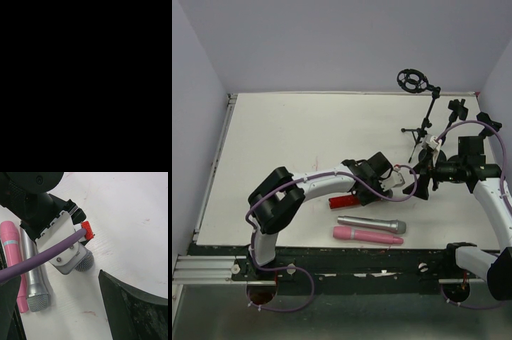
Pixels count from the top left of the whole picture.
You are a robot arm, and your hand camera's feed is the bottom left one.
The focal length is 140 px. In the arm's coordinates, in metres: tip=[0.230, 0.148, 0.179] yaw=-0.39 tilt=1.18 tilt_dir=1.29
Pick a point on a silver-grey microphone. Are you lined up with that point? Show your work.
Silver-grey microphone: at (32, 277)
Spot straight below the gripper: (59, 274)
Offset right in the picture ≈ -0.104 m
Offset up in the picture ≈ 0.021 m (measured in the arm's xy plane; from this camera angle, the point appears below the landing spot)
Picture right, in the arm's axes = (cos(yaw), sin(yaw)) = (cos(-0.39), sin(-0.39)) = (0.925, -0.380)
Picture up, in the arm's axes = (-sin(yaw), cos(yaw)) = (0.380, 0.925)
Move = offset right × picture right + offset up × picture up = -0.104 × (0.925, -0.380) + 0.021 × (0.380, 0.925) = (-0.088, 0.059) m
New position = tip + move = (0.230, 0.148) + (-0.088, 0.059) = (0.142, 0.207) m
Length of the move = √((-0.088)² + 0.059²) = 0.106 m
Lined up (within 0.02 m)? 0.106 ≥ 0.02, so no
